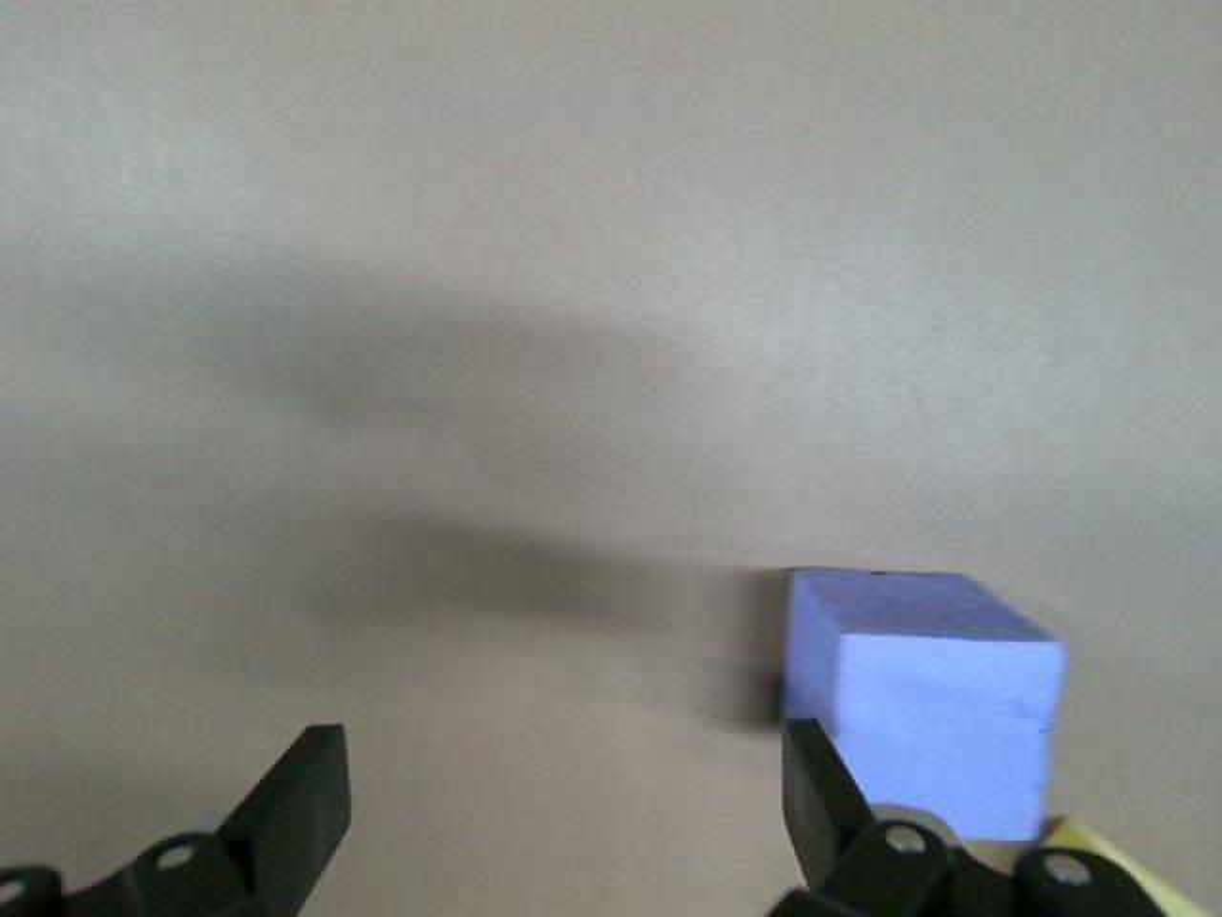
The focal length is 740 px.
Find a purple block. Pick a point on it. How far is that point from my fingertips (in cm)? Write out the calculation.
Where the fingertips would meet: at (566, 730), depth ≈ 16.4 cm
Purple block: at (930, 686), depth ≈ 19.5 cm
Forward = object depth - fingertip depth = 19.5 - 16.4 = 3.1 cm
Right of the fingertips ≈ 9.4 cm
Down from the fingertips ≈ 0.0 cm
Straight-line distance = √(forward² + right² + down²) = √(3.1² + 9.4² + 0.0²) = 9.9 cm
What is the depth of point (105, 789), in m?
0.262
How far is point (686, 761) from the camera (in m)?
0.258
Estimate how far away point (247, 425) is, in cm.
23.9
